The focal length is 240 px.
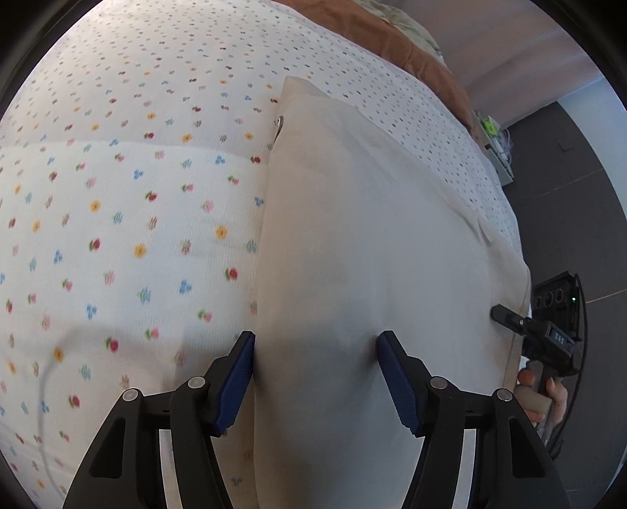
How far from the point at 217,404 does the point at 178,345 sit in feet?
0.158

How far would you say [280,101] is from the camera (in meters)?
0.166

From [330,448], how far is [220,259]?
0.110 meters

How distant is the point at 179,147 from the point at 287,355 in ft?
0.451

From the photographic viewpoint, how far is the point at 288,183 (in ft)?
0.430

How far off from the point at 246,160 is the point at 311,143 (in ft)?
0.145

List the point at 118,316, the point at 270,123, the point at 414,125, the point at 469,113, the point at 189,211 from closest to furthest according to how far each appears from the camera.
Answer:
the point at 118,316 → the point at 189,211 → the point at 270,123 → the point at 414,125 → the point at 469,113

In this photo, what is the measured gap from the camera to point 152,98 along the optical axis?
11.6cm

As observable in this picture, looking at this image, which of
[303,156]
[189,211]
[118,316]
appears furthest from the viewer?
[303,156]

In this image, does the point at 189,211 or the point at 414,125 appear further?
the point at 414,125

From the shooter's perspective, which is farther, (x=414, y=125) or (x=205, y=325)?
(x=414, y=125)

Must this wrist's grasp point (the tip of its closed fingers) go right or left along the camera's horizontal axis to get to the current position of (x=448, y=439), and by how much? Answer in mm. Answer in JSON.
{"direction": "right", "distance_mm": 37}

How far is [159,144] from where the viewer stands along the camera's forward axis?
4.43 inches

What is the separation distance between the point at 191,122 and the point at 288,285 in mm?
133

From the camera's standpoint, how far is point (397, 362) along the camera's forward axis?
0.087 m

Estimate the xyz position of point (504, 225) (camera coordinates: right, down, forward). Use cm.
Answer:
(43.9, -10.5, 42.1)

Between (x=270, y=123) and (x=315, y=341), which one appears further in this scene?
(x=270, y=123)

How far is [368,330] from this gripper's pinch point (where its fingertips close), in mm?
31

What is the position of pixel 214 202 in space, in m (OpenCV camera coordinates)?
(-0.056, -0.039, 0.123)

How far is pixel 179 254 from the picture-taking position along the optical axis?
0.108 meters

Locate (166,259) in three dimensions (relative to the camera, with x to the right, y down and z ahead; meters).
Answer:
(-0.075, -0.006, 0.104)

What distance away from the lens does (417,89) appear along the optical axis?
389 mm

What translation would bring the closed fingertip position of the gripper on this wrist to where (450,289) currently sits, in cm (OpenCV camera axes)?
(11.9, -1.8, 5.6)

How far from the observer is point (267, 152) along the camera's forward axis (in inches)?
5.95

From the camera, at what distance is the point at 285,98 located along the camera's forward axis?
16.3 centimetres

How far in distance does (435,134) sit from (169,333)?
0.467m

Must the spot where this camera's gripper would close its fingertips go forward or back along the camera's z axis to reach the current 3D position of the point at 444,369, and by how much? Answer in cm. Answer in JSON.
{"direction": "forward", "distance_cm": 3.2}
